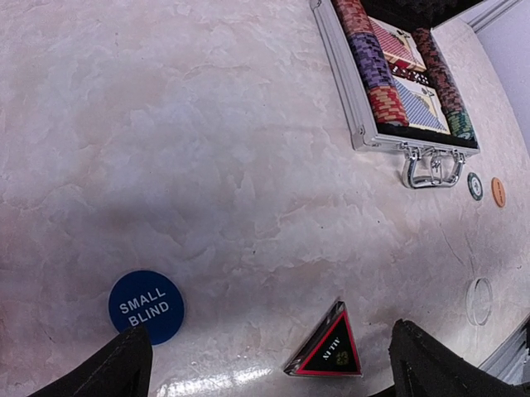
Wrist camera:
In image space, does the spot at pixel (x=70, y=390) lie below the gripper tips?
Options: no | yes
yes
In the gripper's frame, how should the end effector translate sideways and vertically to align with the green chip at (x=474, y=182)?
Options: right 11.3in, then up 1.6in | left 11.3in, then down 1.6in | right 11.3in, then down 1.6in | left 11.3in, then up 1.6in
right 11.3in, then down 1.6in
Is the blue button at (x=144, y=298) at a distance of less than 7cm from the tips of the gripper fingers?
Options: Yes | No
No
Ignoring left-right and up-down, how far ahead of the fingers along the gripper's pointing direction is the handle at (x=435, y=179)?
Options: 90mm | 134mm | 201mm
201mm
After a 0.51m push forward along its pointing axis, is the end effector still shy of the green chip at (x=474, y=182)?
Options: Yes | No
No
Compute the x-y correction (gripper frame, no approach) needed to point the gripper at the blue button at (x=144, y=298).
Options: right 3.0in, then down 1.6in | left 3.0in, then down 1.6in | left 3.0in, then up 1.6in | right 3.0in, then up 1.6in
left 3.0in, then down 1.6in
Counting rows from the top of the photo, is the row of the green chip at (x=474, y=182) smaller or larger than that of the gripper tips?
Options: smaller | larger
smaller
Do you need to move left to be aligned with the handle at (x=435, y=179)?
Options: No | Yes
No
